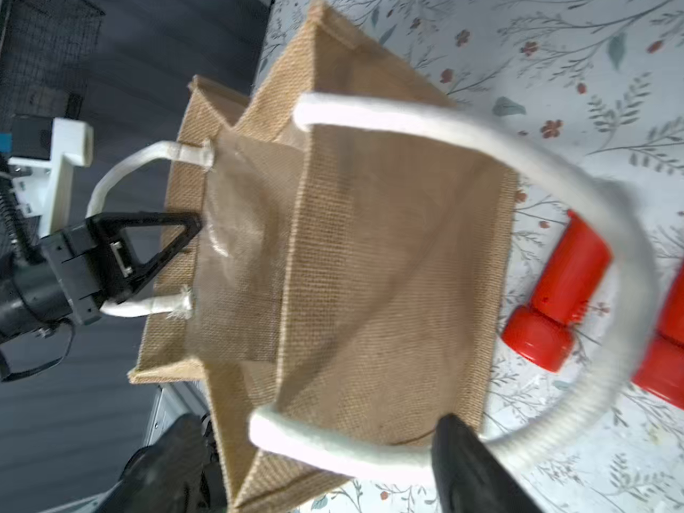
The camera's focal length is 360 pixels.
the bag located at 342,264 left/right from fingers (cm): right: 0.8
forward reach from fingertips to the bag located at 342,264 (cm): 8.7
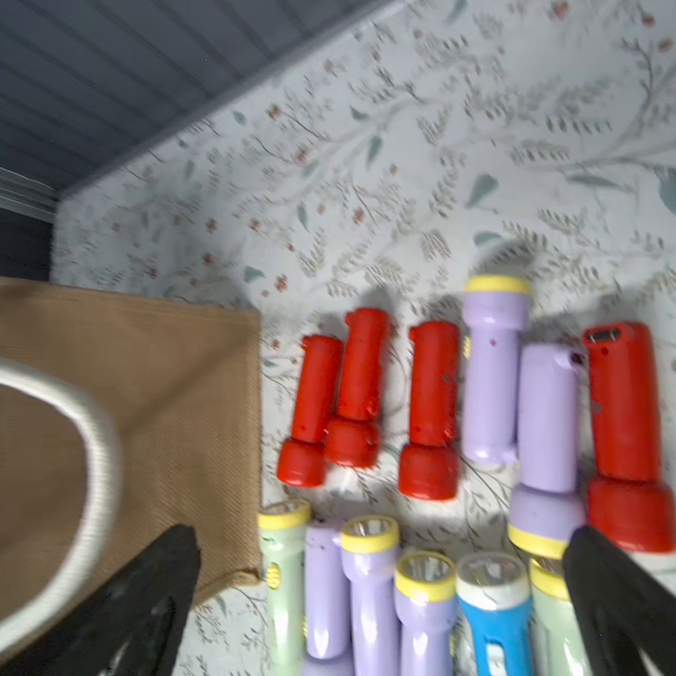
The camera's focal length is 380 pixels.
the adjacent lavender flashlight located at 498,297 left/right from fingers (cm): right: 7.3
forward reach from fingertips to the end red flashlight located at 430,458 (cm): 14.3
